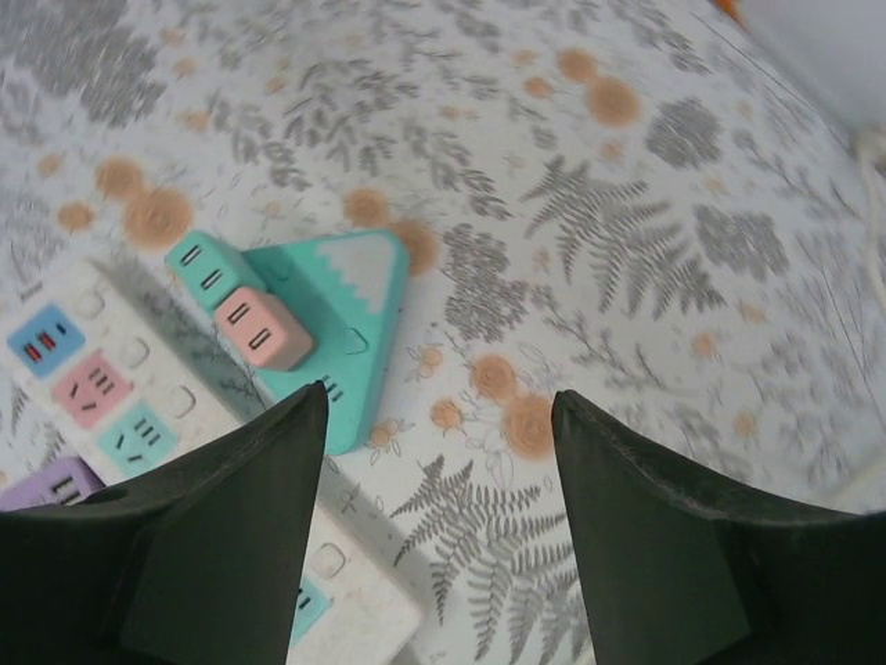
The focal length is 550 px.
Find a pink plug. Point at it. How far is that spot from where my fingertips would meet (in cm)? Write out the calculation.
Where the fingertips would meet: pixel (439, 400), depth ≈ 14.9 cm
Pink plug: pixel (260, 327), depth ≈ 27.7 cm
Forward = object depth - fingertip depth = 27.7 - 14.9 = 12.8 cm
Right of the fingertips ≈ -9.2 cm
Down from the fingertips ≈ -2.0 cm
Total distance = √(forward² + right² + down²) = √(12.8² + (-9.2)² + (-2.0)²) = 15.9 cm
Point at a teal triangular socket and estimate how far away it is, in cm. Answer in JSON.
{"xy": [346, 277], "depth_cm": 32.3}
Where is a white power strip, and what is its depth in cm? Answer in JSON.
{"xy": [125, 388], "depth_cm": 31.6}
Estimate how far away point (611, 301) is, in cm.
37.4
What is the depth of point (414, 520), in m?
0.335
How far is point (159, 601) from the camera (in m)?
0.065
